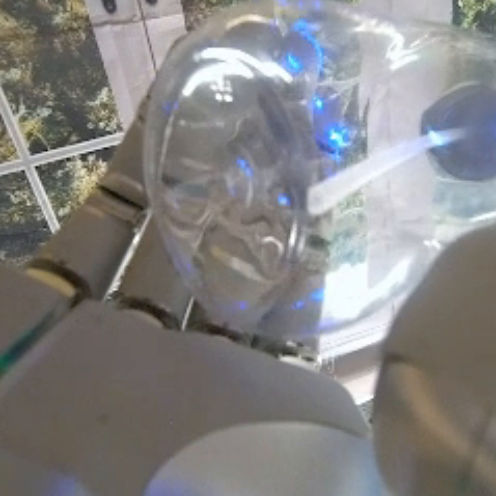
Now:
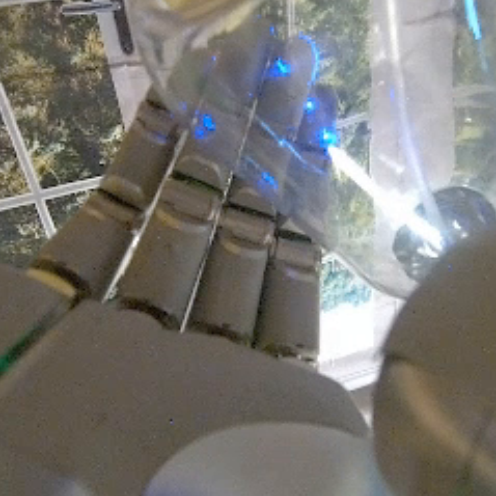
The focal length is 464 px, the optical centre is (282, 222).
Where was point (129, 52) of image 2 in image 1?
[112, 11]
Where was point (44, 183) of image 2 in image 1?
[33, 149]
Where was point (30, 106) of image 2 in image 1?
[13, 69]
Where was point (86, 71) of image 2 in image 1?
[68, 31]
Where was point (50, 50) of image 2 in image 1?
[31, 10]
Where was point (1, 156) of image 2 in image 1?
out of view
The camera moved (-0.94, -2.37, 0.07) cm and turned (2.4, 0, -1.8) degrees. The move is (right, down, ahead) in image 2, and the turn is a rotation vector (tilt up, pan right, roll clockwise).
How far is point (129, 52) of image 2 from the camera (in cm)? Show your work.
Match in image 1: (112, 11)
Lens distortion: small, but non-square pixels can throw off triangulation
Depth ≈ 51.9 cm
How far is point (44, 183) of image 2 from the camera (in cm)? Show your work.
Match in image 1: (33, 149)
Lens distortion: small, but non-square pixels can throw off triangulation
Depth ≈ 54.8 cm
